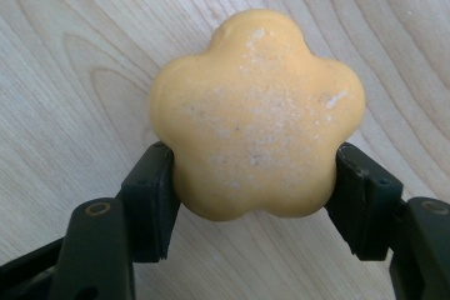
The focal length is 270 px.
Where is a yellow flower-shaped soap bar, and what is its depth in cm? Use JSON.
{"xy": [255, 103], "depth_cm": 7.1}
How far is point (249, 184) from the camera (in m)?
0.075
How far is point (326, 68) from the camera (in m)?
0.076
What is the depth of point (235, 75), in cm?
7.0
